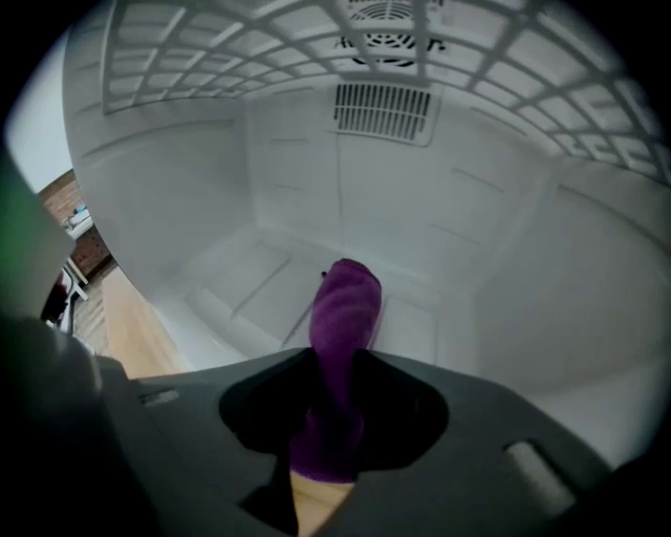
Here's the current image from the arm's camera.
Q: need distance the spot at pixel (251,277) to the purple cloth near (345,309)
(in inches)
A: 5.0 inches.
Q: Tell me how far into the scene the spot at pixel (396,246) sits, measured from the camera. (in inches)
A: 6.9 inches.
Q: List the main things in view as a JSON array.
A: ["purple cloth", "black gripper fingers", "white wire rack", "slotted vent", "white compartment interior", "wooden floor"]
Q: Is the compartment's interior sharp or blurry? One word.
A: Blurry
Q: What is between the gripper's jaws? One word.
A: Cloth
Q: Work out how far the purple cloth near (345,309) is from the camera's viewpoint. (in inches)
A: 4.3 inches.
